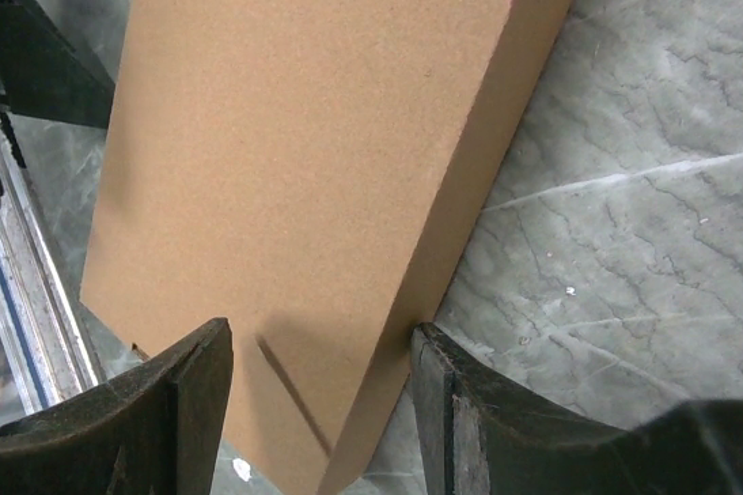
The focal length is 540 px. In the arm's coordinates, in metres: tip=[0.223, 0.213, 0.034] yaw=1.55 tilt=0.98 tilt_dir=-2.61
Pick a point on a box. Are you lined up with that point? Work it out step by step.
Box: at (304, 161)
Spot straight below the gripper: (330, 325)
Offset right in the image ≈ -0.002 m
Offset up in the image ≈ 0.045 m
Image right, in the arm's axes = (cos(yaw), sin(yaw)) = (cos(1.55), sin(1.55)) = (0.021, 1.000)
Image up, in the arm's axes = (-sin(yaw), cos(yaw)) = (-1.000, 0.021)
Move = offset right * image right + offset up * image up = -0.002 * (0.021, 1.000) + 0.045 * (-1.000, 0.021) = (-0.045, -0.001) m
New position = tip + move = (0.223, 0.213) + (-0.045, -0.001) = (0.178, 0.212) m
Distance to move = sqrt((-0.045)^2 + (-0.001)^2) = 0.045 m
Lined up (within 0.02 m)? 0.045 >= 0.02, so no
